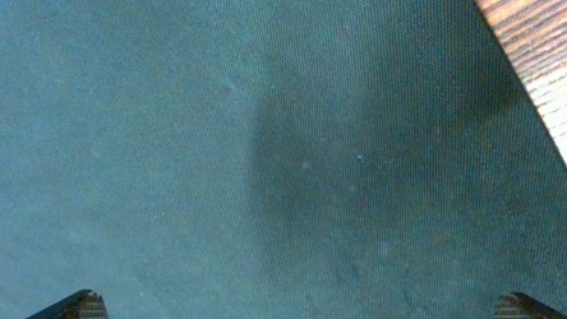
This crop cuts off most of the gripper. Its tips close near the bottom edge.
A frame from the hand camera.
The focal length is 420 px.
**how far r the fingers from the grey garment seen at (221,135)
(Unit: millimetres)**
roughly 85 mm

